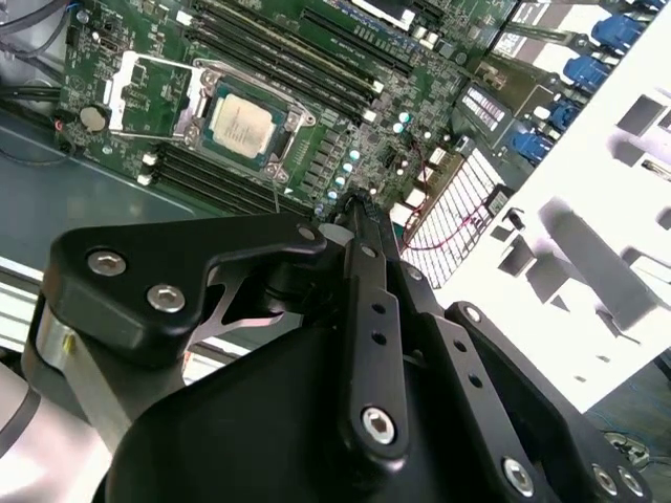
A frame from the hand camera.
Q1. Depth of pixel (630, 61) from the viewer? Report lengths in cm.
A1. 17.3 centimeters

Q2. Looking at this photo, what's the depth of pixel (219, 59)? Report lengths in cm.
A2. 31.4 centimeters

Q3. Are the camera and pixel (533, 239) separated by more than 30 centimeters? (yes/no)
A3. yes

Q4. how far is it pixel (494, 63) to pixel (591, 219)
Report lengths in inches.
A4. 7.8 inches

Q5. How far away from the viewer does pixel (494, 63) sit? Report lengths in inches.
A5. 11.0 inches

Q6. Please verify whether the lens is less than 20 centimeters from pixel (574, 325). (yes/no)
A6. no

